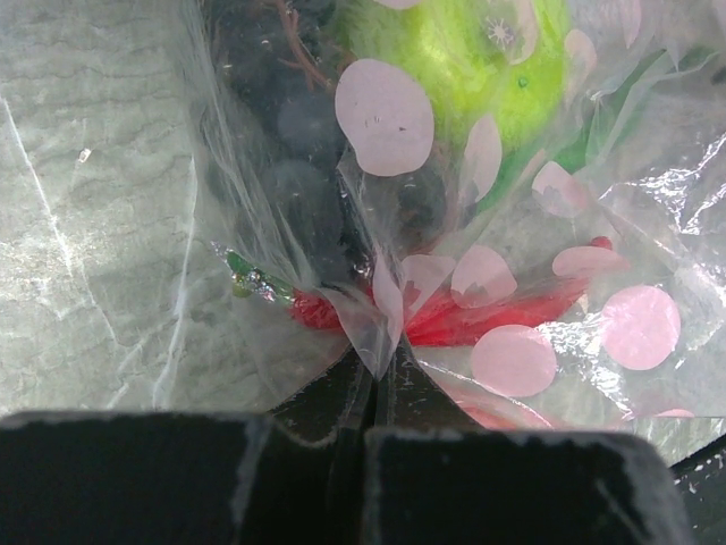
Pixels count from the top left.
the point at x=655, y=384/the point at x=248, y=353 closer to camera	point at x=248, y=353
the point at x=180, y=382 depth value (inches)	6.7
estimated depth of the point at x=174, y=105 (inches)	6.7
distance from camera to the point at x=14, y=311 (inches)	6.0
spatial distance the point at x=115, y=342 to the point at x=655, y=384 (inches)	10.2
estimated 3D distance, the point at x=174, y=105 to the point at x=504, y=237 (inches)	5.7
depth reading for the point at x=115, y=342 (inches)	6.4
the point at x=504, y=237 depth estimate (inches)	8.7
